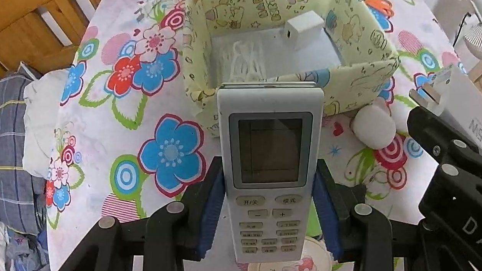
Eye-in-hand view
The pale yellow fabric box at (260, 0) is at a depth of 10.8 inches.
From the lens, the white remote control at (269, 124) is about 3.9 inches away.
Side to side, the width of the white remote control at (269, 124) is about 1.7 inches.
